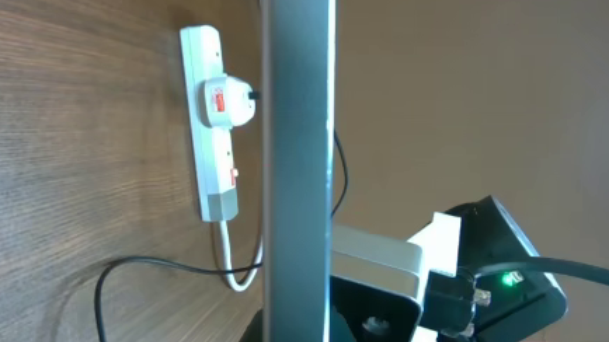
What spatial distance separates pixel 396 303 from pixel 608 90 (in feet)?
2.528

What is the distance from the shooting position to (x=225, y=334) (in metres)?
0.507

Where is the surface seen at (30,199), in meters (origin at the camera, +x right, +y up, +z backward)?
(-0.160, -0.017, -0.262)

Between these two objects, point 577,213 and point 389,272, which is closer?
point 389,272

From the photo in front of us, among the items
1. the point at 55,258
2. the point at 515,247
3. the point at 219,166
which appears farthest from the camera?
the point at 219,166

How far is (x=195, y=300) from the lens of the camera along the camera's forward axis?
0.447 m

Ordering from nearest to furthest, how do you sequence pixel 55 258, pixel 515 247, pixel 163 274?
pixel 515 247
pixel 55 258
pixel 163 274

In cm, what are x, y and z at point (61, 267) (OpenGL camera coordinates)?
(-15.2, -6.0, -28.1)

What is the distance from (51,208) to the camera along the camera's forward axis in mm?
277

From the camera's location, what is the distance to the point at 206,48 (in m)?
0.460

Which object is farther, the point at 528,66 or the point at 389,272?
the point at 528,66

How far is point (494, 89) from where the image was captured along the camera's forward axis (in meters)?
0.767

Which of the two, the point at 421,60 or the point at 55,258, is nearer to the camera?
the point at 55,258

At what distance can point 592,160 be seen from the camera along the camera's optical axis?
0.754 meters

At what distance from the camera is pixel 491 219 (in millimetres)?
232

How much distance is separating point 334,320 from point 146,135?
1.102 feet

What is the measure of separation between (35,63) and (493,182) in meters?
0.713

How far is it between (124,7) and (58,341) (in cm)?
25.4

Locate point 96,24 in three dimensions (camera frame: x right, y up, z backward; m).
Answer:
(-0.152, 0.107, -0.331)

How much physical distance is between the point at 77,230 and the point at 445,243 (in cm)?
24.2

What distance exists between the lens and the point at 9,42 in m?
0.257

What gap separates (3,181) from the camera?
0.807 feet

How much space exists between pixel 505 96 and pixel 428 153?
15.8 centimetres
